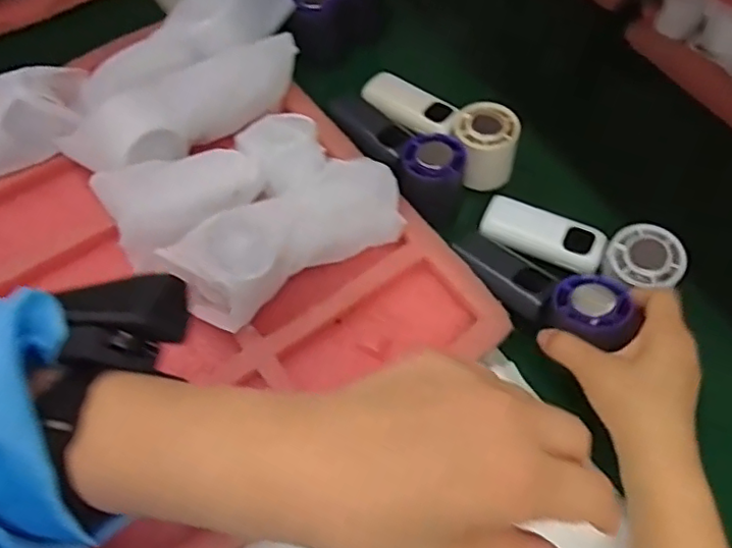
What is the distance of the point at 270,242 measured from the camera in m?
0.419

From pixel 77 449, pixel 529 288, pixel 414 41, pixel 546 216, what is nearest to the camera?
pixel 77 449

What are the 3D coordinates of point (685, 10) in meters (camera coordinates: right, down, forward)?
(0.315, -0.260, 0.594)

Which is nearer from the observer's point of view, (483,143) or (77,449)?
(77,449)

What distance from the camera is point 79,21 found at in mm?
651

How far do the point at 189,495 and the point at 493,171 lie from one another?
1.246 ft

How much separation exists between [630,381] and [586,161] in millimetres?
482

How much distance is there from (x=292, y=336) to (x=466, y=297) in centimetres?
13.6

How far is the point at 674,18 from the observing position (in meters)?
0.602

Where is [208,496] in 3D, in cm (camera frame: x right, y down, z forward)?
(-6.2, 8.7, 23.5)

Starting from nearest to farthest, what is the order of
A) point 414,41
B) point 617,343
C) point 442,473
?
point 442,473 < point 617,343 < point 414,41

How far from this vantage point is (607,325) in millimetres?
399

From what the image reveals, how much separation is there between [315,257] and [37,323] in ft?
0.737

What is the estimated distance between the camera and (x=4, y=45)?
1.983 ft

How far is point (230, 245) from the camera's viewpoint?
0.416 meters

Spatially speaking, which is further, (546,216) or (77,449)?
(546,216)

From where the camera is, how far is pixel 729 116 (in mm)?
599

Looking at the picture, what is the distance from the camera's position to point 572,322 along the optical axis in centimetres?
40.4

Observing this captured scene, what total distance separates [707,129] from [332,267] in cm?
50.5

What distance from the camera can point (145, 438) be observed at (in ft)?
0.798

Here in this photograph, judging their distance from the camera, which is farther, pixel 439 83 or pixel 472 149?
pixel 439 83

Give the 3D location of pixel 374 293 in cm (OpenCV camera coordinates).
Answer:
(0.7, 1.5, 46.7)

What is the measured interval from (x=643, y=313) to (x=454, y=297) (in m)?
0.134
